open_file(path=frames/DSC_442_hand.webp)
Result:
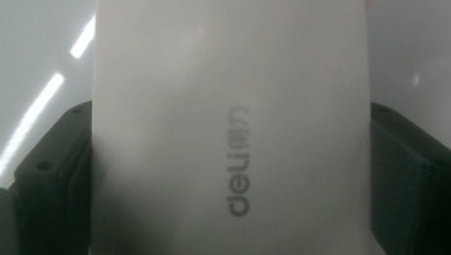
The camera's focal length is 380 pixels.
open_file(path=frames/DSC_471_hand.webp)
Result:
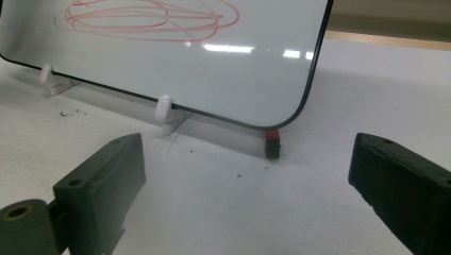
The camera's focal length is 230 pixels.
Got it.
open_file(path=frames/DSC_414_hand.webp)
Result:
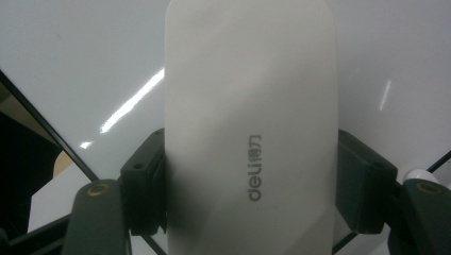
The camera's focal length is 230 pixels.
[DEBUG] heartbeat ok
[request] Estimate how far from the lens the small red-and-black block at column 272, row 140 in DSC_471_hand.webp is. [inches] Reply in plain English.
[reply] The depth is 6.8 in.
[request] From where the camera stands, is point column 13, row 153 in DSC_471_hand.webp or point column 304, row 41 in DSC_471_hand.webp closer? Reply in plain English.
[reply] Point column 304, row 41 in DSC_471_hand.webp, it seems.
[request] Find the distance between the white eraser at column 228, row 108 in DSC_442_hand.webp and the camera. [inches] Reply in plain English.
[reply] That's 3.0 in.
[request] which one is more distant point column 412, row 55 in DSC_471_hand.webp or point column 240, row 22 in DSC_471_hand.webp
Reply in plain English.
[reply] Farther: point column 412, row 55 in DSC_471_hand.webp
